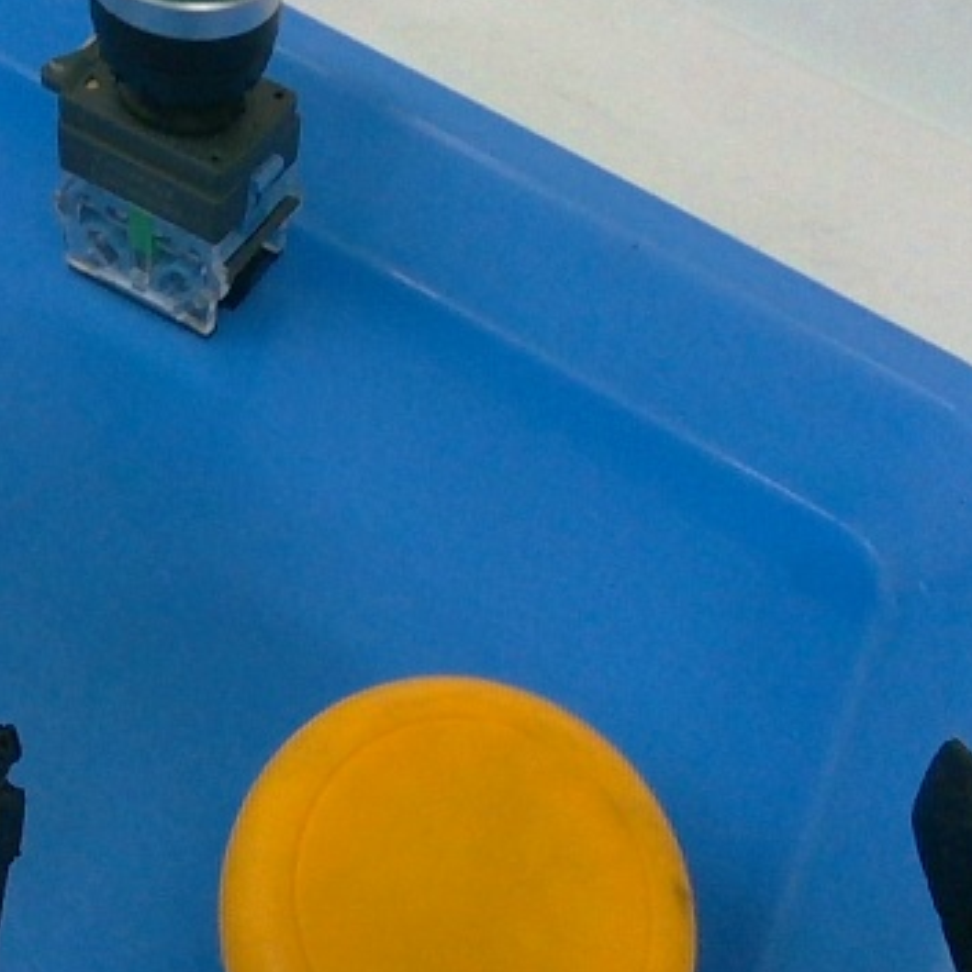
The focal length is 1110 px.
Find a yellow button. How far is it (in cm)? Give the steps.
Position in the image: (455, 896)
Opposite edges: (221, 923), (692, 923)
Apparent span = 692 − 221 = 471 px
Physical span ≈ 3.7 cm
Depth = focal length × physical span ÷ apparent span = 1110 × 3.7 ÷ 471 = 8.7 cm
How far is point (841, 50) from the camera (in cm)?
31.6
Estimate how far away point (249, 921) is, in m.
0.08
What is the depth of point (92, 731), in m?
0.17
